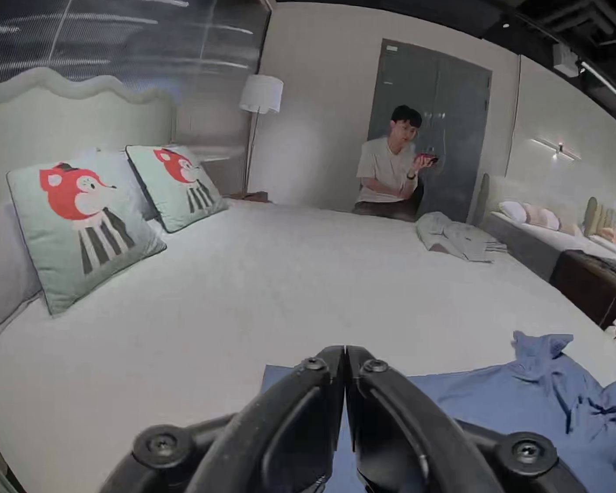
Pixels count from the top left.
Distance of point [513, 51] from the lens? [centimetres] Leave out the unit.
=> 178.4
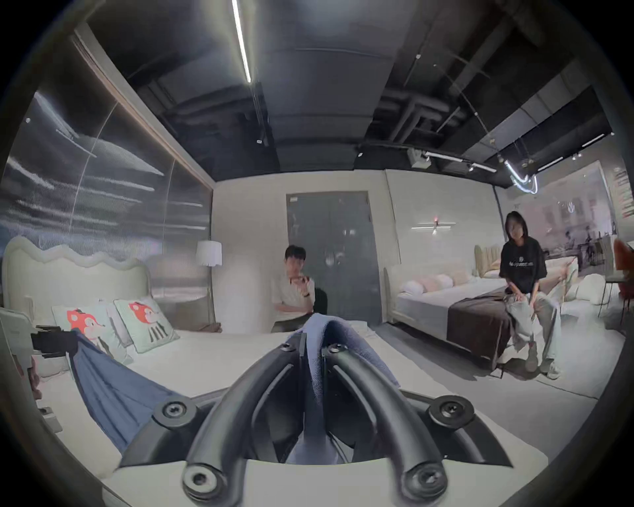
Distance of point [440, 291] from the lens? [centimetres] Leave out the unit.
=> 222.0
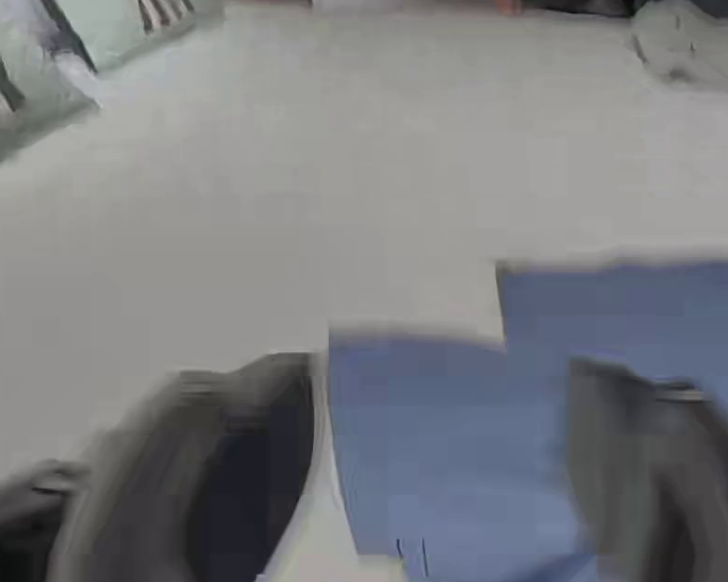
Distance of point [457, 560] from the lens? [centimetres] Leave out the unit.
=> 25.8
